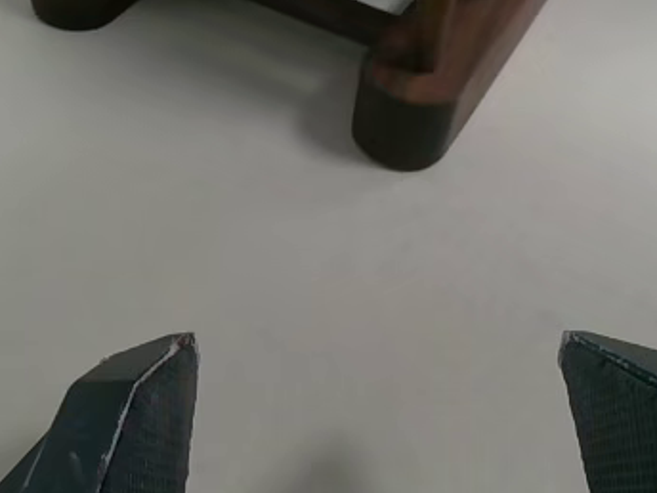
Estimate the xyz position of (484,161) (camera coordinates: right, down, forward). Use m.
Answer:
(0.037, -0.020, 0.183)

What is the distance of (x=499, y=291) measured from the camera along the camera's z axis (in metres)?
0.16

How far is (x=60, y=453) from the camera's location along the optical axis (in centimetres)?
6.8

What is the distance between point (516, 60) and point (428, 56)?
1.92 inches

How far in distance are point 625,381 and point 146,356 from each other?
0.187 feet

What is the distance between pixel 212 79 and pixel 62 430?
13.6 cm

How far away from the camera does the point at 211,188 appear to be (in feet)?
0.55

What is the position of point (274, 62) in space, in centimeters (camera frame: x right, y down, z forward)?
(-1.4, -4.8, 20.0)

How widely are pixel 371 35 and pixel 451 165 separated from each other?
4.3cm

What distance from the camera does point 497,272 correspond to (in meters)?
0.16

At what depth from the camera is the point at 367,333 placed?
0.15 metres

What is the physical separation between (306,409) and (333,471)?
1.3 centimetres

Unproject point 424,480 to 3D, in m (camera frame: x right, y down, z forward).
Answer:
(0.016, 0.040, 0.126)

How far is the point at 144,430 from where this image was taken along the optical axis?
0.08 m

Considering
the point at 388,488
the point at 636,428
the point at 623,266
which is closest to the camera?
the point at 636,428

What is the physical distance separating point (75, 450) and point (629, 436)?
6.0 cm

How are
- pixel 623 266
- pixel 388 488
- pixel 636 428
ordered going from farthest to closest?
pixel 623 266
pixel 388 488
pixel 636 428

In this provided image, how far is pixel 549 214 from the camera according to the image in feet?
0.57

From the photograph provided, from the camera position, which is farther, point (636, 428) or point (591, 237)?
point (591, 237)

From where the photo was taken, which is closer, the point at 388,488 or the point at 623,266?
the point at 388,488

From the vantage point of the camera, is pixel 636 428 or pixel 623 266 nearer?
pixel 636 428

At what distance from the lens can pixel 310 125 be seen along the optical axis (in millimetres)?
186

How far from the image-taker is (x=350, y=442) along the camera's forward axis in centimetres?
12.9
